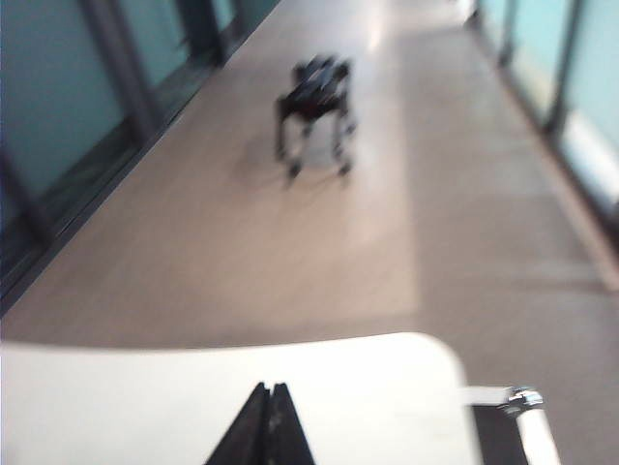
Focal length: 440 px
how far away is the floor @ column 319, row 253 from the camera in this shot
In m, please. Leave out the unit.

1.80

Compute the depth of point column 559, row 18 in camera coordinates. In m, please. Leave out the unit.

2.20

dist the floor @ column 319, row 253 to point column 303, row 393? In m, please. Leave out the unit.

1.36

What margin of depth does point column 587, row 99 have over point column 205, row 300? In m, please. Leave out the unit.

0.28

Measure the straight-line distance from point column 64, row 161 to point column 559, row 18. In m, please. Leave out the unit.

2.53

